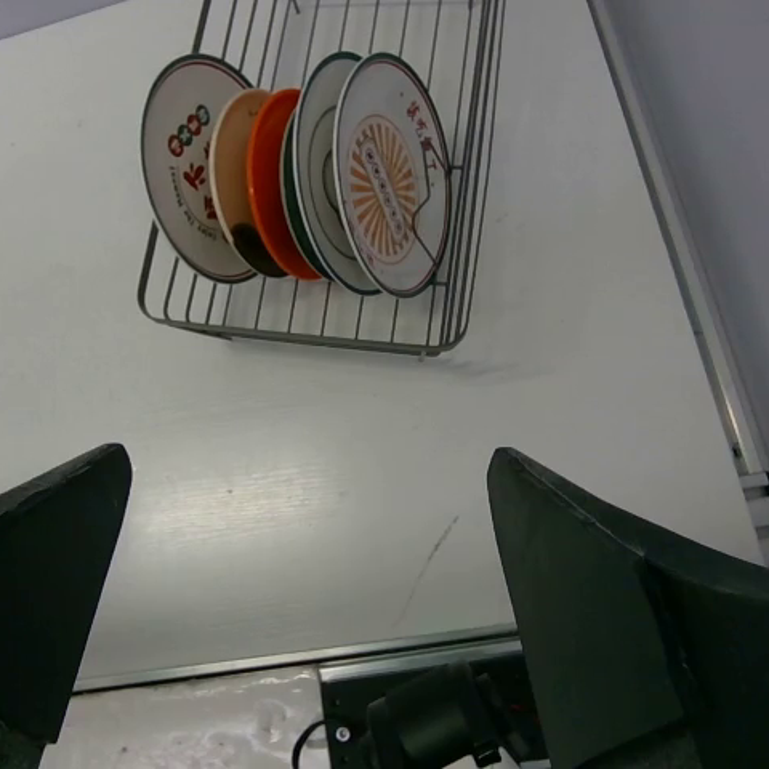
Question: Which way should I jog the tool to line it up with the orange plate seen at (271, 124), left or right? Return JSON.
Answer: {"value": "left"}

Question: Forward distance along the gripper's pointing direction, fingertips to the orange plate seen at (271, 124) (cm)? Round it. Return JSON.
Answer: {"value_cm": 35}

